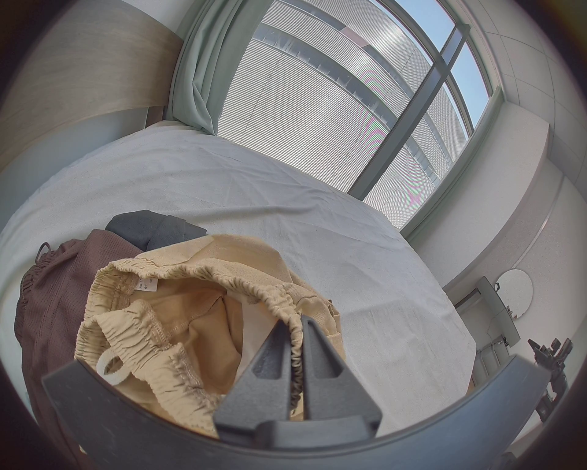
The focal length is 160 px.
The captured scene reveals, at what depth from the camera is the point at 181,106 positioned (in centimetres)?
56.8

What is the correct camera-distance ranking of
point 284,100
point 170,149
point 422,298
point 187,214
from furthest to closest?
point 284,100 > point 422,298 > point 170,149 > point 187,214

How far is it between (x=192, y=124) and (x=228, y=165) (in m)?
0.471

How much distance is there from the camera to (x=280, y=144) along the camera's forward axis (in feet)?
3.300

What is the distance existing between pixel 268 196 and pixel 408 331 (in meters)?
0.590

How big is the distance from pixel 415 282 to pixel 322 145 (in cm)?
107.1

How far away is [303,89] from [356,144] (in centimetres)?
60.3

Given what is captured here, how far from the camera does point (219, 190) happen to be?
39.0 cm

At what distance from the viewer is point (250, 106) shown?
78.1 cm

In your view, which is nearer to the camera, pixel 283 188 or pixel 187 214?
pixel 187 214

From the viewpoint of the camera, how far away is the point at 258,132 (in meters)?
0.908

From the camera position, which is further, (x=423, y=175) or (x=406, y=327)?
(x=423, y=175)

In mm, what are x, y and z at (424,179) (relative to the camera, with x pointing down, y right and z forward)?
(-617, 1450, 1378)

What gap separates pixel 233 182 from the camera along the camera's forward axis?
1.513 feet

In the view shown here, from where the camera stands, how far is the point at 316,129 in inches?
38.85

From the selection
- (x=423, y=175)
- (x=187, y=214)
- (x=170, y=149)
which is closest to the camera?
(x=187, y=214)

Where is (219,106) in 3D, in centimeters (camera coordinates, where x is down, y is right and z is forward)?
(-71.8, -41.0, 68.5)

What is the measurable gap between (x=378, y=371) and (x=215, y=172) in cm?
66.2

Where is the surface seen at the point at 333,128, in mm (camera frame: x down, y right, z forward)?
(-777, 289, 1002)

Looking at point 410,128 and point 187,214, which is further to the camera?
point 410,128

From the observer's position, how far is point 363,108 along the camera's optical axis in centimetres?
92.6

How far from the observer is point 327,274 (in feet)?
1.195

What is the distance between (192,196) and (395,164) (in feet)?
5.143
